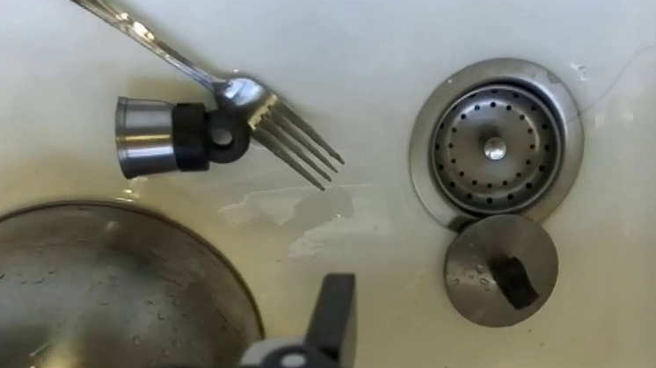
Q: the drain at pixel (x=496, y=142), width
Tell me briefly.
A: I'd say 4.3 in.
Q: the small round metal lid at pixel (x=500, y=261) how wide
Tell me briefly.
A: Best guess: 2.9 in.
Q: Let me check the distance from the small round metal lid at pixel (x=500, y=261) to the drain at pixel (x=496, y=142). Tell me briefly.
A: About 2.9 in, straight-line.
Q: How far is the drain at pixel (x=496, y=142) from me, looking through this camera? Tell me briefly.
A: The camera is 15.4 in from the drain at pixel (x=496, y=142).
